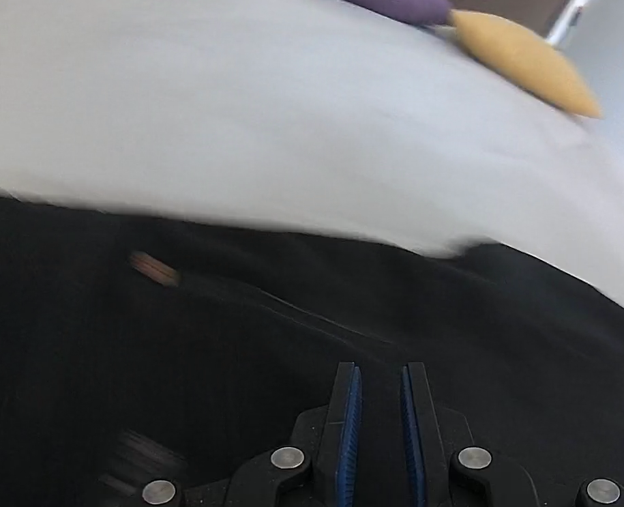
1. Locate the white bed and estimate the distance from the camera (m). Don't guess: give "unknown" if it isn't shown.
[153, 100], 0.37 m
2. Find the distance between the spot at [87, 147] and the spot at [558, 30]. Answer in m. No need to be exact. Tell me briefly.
~3.75 m
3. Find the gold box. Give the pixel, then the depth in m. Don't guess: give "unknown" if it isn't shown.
unknown
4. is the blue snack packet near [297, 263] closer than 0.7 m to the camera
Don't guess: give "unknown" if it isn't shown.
unknown
